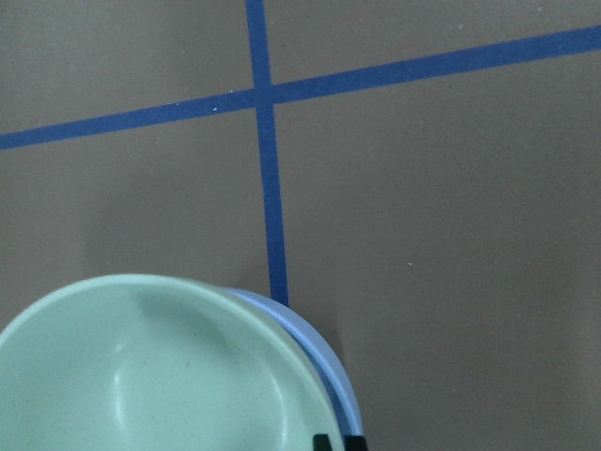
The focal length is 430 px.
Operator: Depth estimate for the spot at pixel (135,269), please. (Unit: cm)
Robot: ~25.4 cm.
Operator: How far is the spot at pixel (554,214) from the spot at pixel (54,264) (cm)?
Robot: ~27.9 cm.
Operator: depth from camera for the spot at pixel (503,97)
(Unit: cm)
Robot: ~19.1 cm.
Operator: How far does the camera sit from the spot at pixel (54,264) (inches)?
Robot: ~10.7 in.
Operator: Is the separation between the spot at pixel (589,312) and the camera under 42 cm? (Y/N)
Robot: Y.
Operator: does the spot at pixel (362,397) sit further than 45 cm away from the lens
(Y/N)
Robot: N.
